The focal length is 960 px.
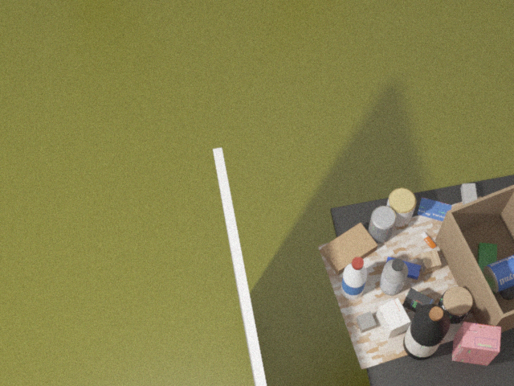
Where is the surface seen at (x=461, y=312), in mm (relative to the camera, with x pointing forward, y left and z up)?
(2458, -524, -306)

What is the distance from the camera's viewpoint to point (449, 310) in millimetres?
2461

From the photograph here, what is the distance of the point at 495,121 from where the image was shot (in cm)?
373.0

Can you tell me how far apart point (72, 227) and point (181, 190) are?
1.424ft

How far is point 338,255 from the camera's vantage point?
2.58 meters

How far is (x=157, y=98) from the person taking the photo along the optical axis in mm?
3812

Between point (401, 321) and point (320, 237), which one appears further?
point (320, 237)

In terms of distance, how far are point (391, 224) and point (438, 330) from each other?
0.36 m

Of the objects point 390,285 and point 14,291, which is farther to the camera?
point 14,291

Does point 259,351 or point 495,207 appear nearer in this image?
point 259,351

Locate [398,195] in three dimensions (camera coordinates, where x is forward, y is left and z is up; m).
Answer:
(2.568, -0.380, -0.005)

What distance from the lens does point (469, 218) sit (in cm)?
254.3

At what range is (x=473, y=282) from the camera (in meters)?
2.44

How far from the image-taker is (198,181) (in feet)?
12.05

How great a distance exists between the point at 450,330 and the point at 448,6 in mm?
1812

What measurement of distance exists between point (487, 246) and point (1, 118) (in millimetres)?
2080

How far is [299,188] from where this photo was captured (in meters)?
3.65

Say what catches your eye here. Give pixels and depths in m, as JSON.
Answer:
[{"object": "block", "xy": [430, 261], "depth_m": 2.564}, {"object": "can", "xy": [402, 205], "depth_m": 2.557}]
